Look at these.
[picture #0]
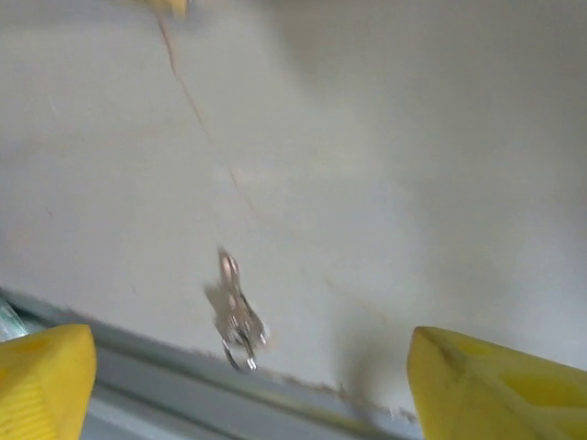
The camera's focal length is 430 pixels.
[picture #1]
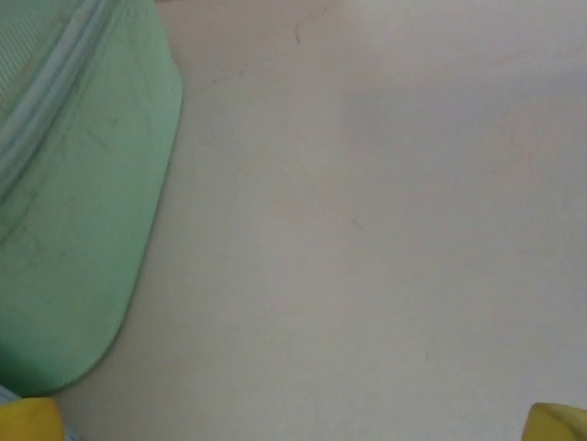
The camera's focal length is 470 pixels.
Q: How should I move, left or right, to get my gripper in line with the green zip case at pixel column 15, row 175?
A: Left
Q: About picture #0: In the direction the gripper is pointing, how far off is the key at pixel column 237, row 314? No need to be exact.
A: 48 millimeters
